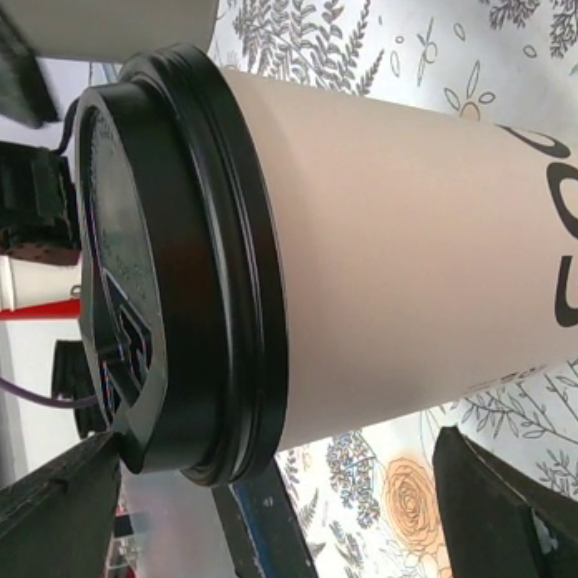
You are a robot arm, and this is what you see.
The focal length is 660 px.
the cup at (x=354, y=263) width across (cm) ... 7.2
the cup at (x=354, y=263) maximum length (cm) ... 12.0
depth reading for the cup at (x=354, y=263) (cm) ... 11.4
